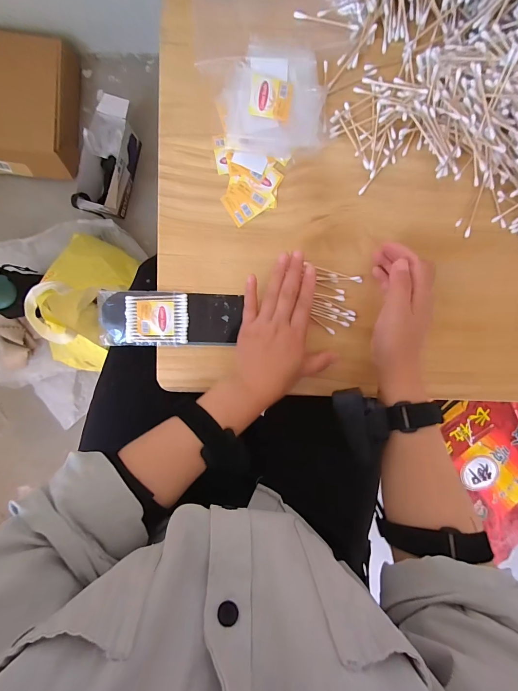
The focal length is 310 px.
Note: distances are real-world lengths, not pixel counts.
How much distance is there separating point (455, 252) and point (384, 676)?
0.388 meters

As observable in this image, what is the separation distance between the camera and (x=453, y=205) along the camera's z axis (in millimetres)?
359

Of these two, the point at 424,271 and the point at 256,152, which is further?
the point at 256,152

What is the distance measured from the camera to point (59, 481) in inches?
9.42

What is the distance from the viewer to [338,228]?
0.360 meters

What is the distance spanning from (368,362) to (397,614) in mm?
222

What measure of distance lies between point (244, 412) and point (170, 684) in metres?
0.180

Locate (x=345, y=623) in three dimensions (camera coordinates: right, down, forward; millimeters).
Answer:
(48, 154, 170)

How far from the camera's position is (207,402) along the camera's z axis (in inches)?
11.77

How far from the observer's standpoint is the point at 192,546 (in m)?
0.210

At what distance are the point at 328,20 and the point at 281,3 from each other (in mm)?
54

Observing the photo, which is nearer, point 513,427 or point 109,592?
point 109,592

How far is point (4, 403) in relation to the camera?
3.045 feet

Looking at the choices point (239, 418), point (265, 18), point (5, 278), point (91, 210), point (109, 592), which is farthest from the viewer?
point (91, 210)

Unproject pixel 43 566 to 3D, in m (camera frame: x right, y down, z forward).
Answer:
(-0.140, 0.144, 0.198)

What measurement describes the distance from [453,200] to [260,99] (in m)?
0.246

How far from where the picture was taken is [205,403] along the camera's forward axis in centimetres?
29.9

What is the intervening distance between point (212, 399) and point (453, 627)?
0.246 m

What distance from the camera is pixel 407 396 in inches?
11.46

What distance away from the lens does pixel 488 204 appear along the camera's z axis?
35.9 cm

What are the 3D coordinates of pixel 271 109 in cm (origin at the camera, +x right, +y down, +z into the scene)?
(1.4, -25.4, 33.1)

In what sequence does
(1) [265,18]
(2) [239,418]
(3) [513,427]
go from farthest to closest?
(3) [513,427] → (1) [265,18] → (2) [239,418]

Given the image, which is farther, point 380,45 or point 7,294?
point 7,294
